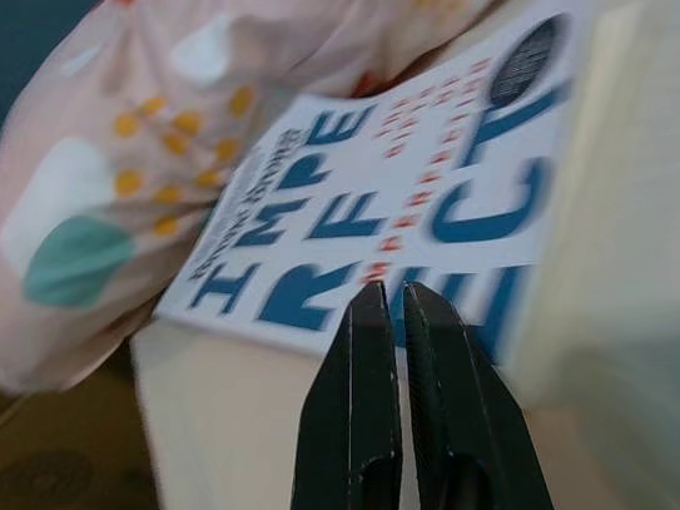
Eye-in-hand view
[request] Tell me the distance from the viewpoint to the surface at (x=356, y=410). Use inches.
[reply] Approximately 2.9 in
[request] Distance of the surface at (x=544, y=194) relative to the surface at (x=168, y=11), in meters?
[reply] Approximately 0.245 m
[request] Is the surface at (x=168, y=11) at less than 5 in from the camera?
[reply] No
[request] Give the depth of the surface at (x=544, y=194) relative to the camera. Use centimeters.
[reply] Approximately 12.2 cm
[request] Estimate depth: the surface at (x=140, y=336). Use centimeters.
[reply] Approximately 27.6 cm
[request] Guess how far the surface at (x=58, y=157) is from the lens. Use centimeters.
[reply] Approximately 26.2 cm
